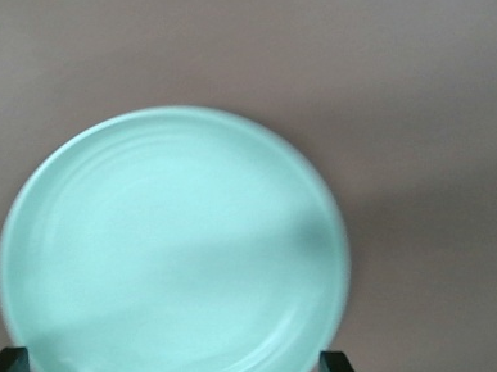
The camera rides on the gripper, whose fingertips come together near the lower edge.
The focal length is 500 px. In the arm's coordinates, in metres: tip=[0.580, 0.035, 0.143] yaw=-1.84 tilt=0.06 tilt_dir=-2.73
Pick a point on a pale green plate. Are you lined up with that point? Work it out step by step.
Pale green plate: at (172, 259)
Spot straight below the gripper: (183, 243)
Gap right in the picture ≈ -0.007 m
Gap up in the picture ≈ -0.010 m
Picture right, in the arm's axes = (cos(yaw), sin(yaw)) = (cos(-1.84), sin(-1.84)) = (-0.266, -0.964)
Picture up, in the arm's axes = (-sin(yaw), cos(yaw)) = (0.964, -0.266)
Move = gap right * picture right + gap up * picture up = -0.007 * (-0.266, -0.964) + (-0.010) * (0.964, -0.266) = (-0.008, 0.009) m
Goal = tip + move = (0.580, 0.035) + (-0.008, 0.009) = (0.572, 0.044) m
Distance to move = sqrt((-0.008)^2 + 0.009^2) = 0.012 m
Lined up (within 0.02 m)? 0.012 < 0.02, so yes
